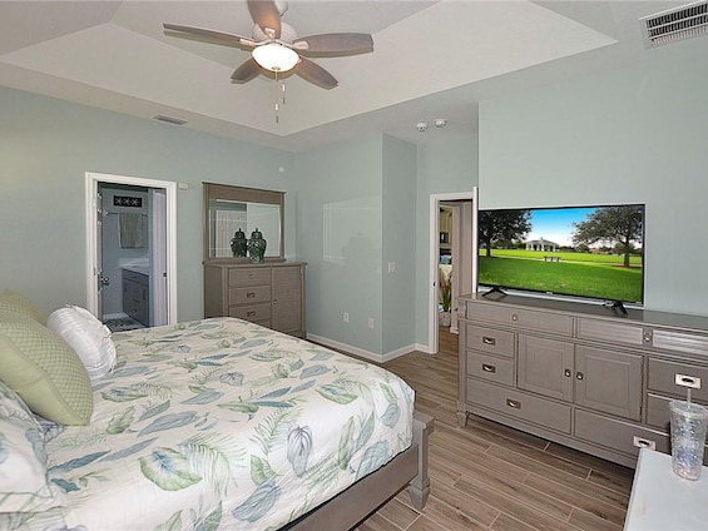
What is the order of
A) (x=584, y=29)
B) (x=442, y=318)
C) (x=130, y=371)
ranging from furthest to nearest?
1. (x=442, y=318)
2. (x=584, y=29)
3. (x=130, y=371)

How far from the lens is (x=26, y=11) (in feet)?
7.86

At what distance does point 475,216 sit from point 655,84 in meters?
1.48

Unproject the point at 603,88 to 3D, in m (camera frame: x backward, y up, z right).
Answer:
(-2.62, 1.28, 1.80)

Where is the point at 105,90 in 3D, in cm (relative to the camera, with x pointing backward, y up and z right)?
(-325, 148, -210)

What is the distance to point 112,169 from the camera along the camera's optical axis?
12.5 feet

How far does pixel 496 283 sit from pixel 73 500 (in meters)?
2.86

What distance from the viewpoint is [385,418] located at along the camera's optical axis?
5.79ft

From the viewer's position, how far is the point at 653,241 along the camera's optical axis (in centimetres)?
247

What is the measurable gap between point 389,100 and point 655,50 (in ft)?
6.37

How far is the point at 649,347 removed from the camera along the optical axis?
6.91 feet

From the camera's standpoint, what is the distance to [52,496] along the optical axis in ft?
3.34

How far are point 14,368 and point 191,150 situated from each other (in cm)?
354

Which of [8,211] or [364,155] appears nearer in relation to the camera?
[8,211]

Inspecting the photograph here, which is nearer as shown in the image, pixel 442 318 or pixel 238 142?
pixel 238 142

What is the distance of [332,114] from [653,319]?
3282 millimetres

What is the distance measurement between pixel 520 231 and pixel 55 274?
4095mm

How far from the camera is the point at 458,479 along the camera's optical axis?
2.27 meters

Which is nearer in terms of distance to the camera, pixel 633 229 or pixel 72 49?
pixel 633 229

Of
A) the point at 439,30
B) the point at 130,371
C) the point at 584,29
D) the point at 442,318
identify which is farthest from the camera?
the point at 442,318

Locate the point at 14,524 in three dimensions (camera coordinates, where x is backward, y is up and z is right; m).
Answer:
(-0.97, -0.65, -0.85)

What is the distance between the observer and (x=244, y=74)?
2.82 meters

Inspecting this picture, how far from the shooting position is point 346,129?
4.23 metres
